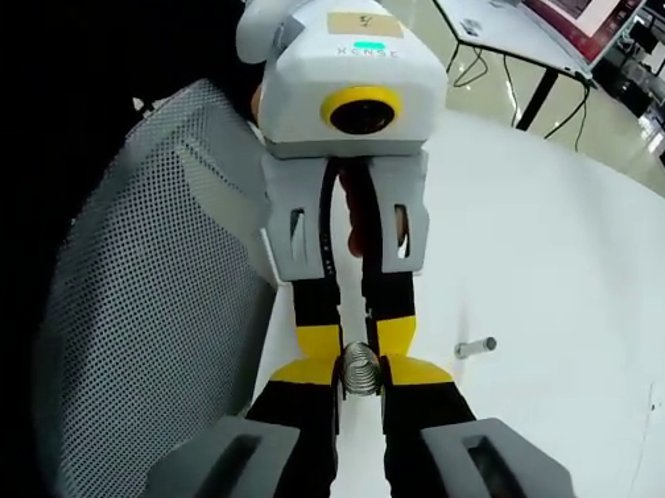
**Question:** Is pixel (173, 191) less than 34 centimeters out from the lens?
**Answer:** Yes

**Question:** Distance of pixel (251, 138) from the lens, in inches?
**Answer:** ~9.2 inches

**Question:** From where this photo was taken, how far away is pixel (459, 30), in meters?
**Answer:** ~0.275 meters

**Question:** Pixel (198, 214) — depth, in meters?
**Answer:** ~0.203 meters

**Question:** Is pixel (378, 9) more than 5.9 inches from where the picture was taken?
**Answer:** No

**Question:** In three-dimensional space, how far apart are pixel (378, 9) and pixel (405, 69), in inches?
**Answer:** ~1.3 inches

